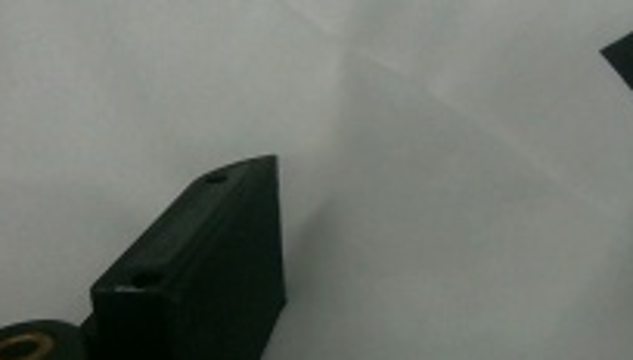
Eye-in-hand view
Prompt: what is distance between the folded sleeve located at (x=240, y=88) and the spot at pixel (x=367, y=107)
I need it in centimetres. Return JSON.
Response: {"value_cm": 1.9}

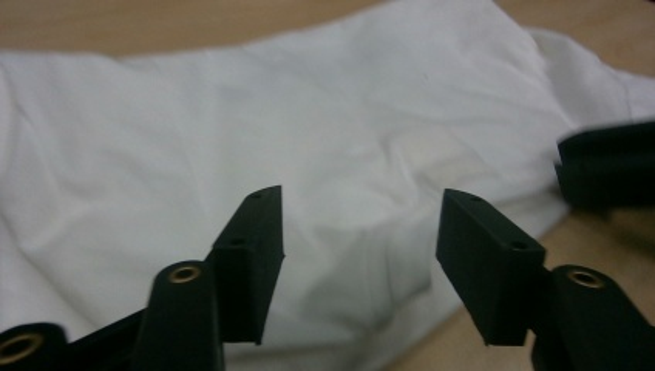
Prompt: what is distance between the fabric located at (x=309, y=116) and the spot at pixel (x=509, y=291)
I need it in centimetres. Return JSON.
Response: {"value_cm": 15.7}

